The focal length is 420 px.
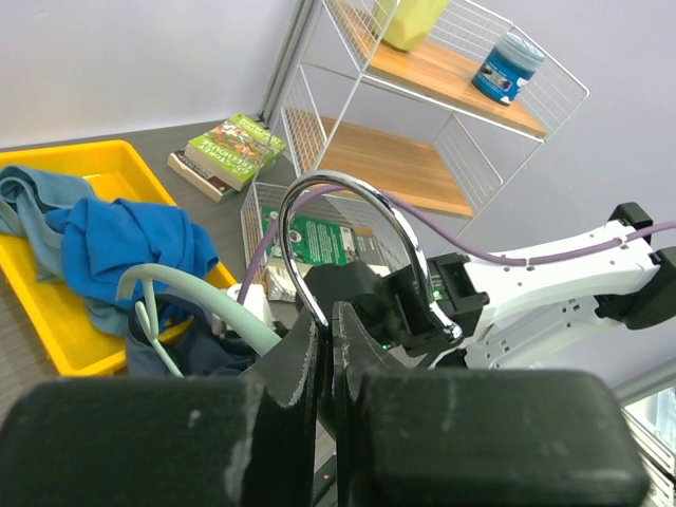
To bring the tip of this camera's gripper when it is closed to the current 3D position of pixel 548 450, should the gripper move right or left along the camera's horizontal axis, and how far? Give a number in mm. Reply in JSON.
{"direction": "right", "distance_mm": 19}

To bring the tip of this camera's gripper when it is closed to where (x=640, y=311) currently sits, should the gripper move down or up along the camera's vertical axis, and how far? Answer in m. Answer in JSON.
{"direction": "down", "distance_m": 0.038}

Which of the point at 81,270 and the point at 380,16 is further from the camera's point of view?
the point at 81,270

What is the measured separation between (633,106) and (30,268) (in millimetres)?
913

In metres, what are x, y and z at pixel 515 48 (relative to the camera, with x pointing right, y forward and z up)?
(0.219, 0.509, 0.258)

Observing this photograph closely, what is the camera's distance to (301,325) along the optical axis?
114mm

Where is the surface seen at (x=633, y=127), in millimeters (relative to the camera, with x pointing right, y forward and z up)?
(461, 641, 201)

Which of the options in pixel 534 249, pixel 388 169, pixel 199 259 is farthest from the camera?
pixel 388 169

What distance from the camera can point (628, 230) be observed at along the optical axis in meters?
0.40

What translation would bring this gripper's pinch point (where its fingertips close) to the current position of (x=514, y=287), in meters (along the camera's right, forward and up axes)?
(0.164, 0.228, -0.011)

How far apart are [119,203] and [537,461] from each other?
0.69 metres

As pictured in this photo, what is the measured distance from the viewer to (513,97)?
0.55 metres

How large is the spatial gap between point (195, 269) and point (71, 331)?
0.566ft

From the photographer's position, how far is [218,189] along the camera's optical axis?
2.595 ft

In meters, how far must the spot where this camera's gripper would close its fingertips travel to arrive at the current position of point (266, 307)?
0.28

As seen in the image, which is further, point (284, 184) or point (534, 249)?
point (284, 184)

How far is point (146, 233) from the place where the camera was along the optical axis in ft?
1.83

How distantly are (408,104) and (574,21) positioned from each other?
0.28m

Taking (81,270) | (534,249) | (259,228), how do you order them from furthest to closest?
(259,228), (81,270), (534,249)

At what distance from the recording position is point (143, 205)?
60.3 cm

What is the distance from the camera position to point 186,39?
0.77m

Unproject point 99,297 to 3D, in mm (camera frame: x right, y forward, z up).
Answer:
(-303, 521, -53)

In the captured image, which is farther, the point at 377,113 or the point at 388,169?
the point at 377,113

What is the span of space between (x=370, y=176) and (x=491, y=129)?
0.30m

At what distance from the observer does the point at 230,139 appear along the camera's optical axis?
2.814 feet

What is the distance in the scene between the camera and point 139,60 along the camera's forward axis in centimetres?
73.7

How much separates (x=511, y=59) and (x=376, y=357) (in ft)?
1.79
